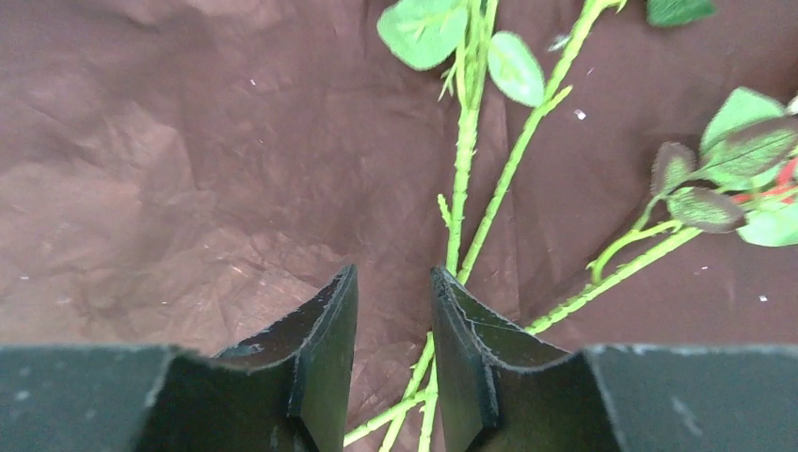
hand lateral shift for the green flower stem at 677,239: 135 mm to the right
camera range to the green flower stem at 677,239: 192 mm
